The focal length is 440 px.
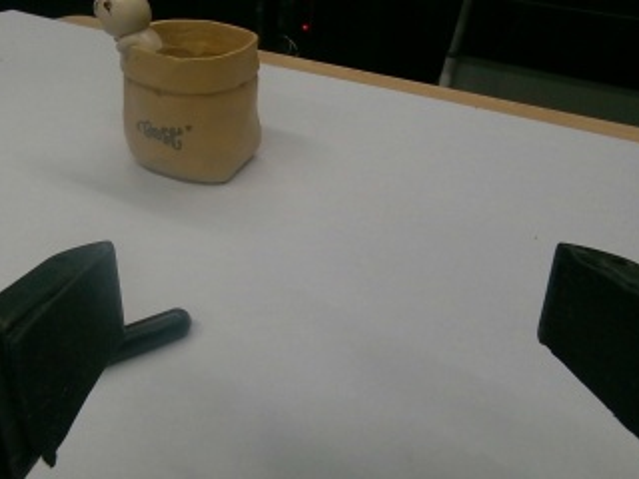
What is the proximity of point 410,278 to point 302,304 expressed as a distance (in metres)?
0.055

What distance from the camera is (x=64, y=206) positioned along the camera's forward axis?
237 millimetres

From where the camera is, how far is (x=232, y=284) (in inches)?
7.91

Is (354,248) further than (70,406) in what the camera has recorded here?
Yes

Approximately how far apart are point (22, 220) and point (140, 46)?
11.4cm

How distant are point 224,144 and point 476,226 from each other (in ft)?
0.494

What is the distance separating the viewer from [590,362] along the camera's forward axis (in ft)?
0.263

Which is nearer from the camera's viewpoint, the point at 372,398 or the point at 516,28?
the point at 372,398

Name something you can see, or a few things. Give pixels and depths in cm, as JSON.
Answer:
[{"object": "makeup brush", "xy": [158, 330], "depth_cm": 16.4}]

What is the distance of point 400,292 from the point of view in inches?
8.05

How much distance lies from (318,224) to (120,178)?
0.421ft

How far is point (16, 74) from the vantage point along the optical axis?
383 millimetres

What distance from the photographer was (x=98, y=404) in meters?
0.150

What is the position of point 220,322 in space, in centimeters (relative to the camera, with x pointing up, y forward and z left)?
(-3.5, 18.3, 4.2)

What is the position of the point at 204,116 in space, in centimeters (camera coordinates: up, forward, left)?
(6.7, 23.3, 6.3)

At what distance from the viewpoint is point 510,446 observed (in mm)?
151

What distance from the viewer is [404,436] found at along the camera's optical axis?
0.151m

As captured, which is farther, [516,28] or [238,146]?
[516,28]
